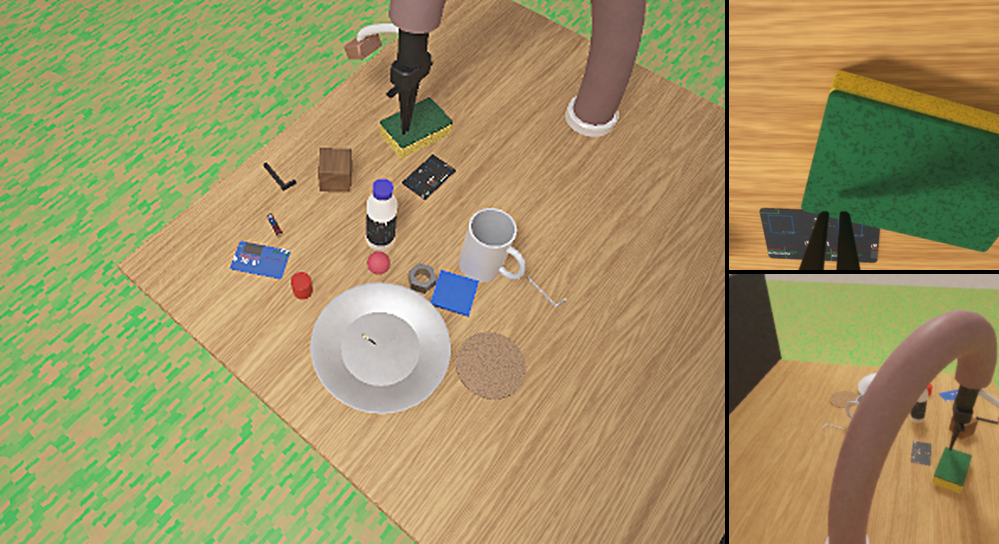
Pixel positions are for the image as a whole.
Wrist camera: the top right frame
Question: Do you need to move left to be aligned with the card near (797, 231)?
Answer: yes

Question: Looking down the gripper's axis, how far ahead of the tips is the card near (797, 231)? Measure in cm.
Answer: about 4.8 centimeters

